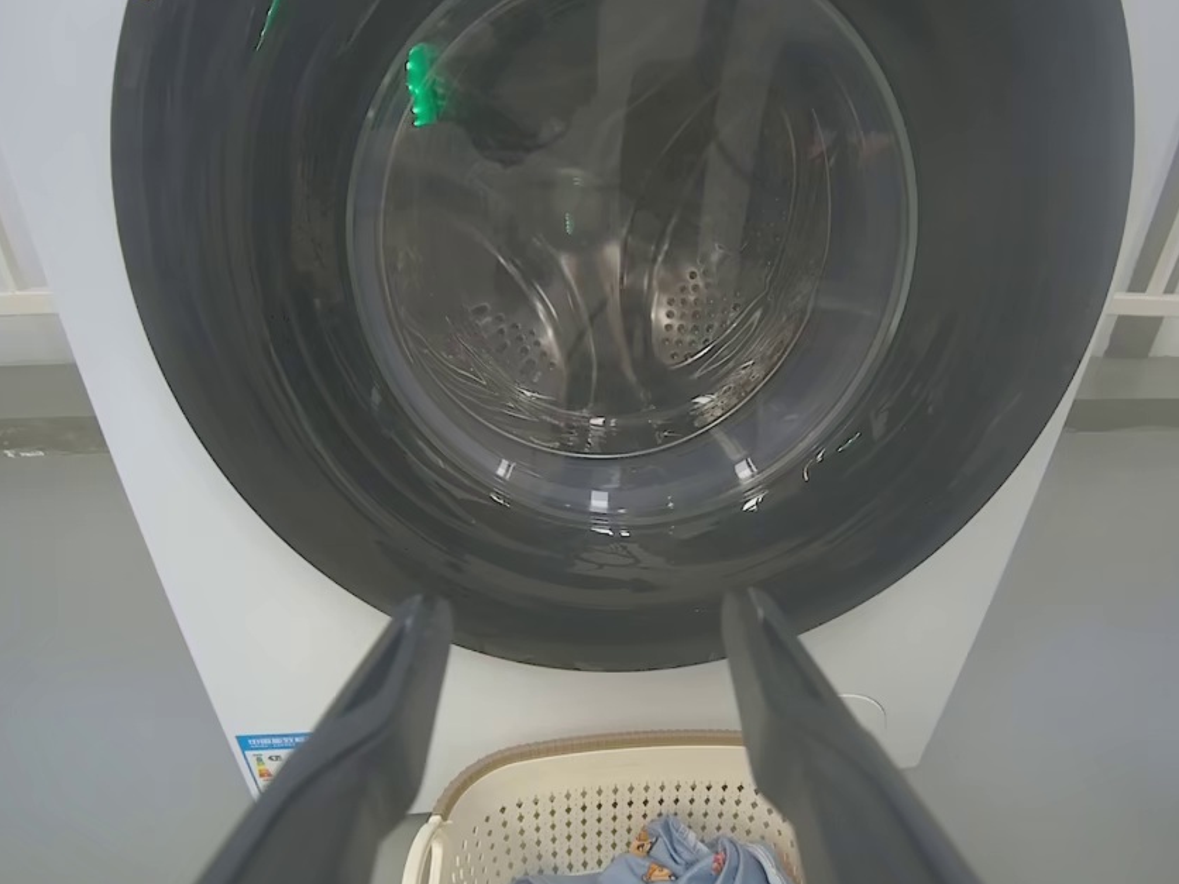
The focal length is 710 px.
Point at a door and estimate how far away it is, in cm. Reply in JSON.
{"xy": [973, 420], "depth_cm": 39.2}
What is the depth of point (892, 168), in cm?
35.0
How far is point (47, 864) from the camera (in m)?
0.553
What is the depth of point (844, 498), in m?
0.426
